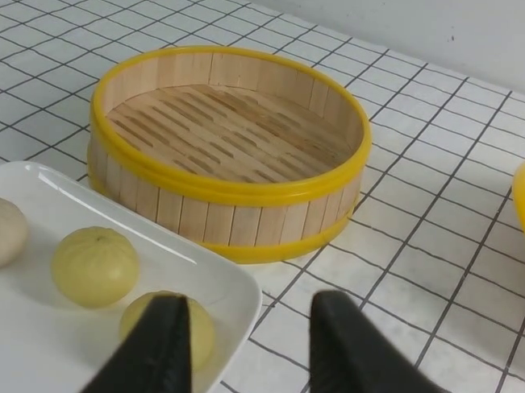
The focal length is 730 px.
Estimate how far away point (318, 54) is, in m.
0.83
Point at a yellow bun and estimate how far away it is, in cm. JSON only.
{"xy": [94, 266], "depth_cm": 45.0}
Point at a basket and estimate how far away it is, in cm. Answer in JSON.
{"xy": [231, 142], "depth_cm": 59.7}
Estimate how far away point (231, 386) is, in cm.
43.5
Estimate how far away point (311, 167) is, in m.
0.57
